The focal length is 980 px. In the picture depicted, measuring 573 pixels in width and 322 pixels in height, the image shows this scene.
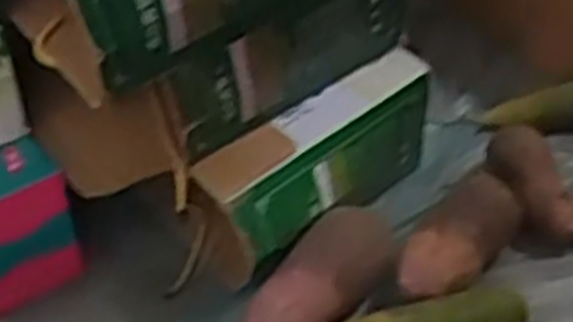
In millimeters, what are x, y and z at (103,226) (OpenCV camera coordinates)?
(-176, 63, 950)

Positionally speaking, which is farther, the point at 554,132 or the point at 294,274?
the point at 554,132

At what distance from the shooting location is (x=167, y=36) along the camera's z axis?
736 mm

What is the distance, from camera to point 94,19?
680 mm

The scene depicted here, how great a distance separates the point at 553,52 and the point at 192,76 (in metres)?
0.628

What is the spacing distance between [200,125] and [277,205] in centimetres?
10.3

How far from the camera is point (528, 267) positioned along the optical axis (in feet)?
3.133

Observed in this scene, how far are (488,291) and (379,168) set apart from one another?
0.158 meters

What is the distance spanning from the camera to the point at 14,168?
868 millimetres

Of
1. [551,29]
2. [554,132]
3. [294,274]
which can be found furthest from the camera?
[551,29]

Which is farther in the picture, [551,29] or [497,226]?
[551,29]

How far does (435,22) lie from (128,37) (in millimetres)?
625

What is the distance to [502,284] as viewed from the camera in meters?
0.934

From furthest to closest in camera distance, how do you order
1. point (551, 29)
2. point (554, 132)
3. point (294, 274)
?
point (551, 29)
point (554, 132)
point (294, 274)

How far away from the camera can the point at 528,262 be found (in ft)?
3.143

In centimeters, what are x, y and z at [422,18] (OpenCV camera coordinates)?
(17.4, -18.3, 125.1)

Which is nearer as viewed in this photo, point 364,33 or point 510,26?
point 364,33

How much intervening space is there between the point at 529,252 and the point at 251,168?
29.3cm

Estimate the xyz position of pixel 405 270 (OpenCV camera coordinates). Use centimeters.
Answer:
(10.7, 9.8, 89.0)

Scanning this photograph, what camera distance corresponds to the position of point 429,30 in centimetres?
127.4

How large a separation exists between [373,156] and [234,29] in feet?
0.752

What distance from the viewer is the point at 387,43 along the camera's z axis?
0.967 meters

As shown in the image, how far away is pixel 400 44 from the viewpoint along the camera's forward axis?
975 mm
